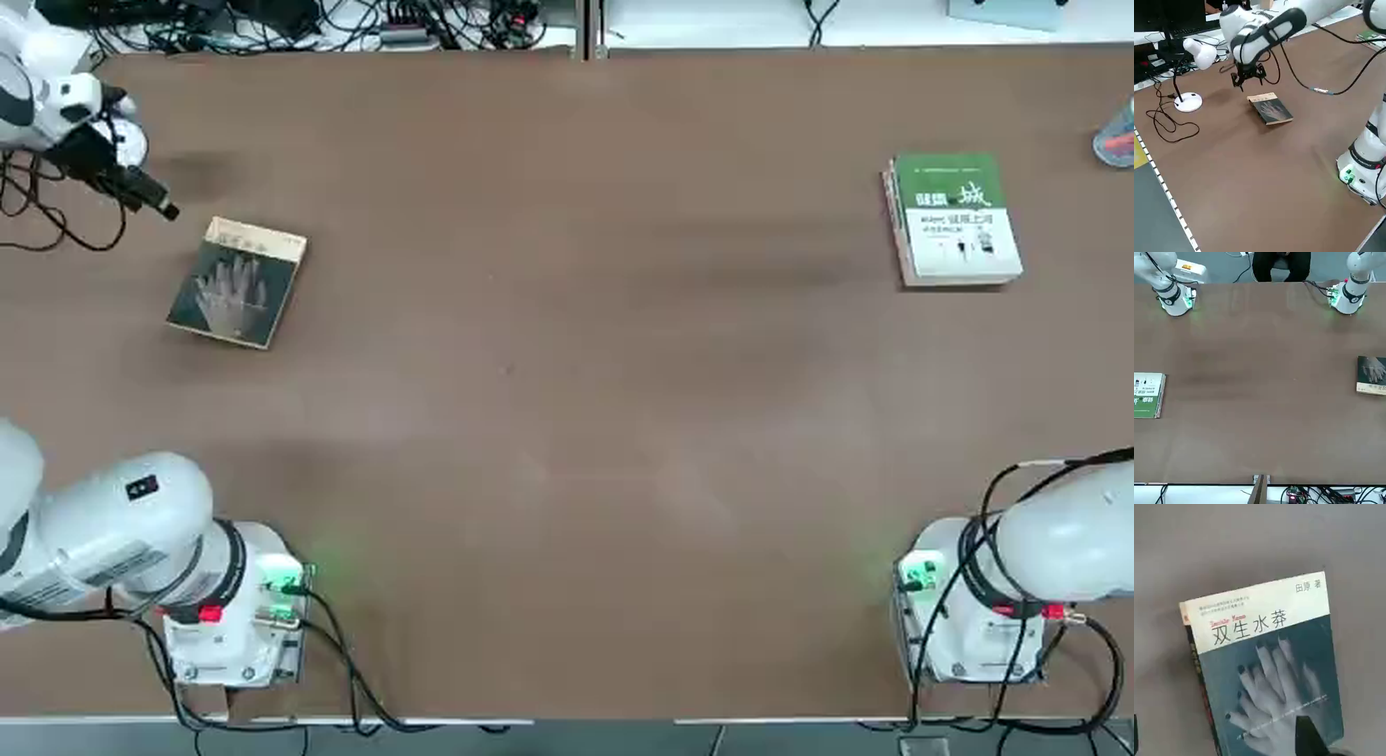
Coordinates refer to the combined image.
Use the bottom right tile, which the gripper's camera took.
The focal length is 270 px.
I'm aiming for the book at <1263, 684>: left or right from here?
right

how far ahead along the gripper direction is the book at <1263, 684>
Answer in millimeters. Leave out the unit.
128

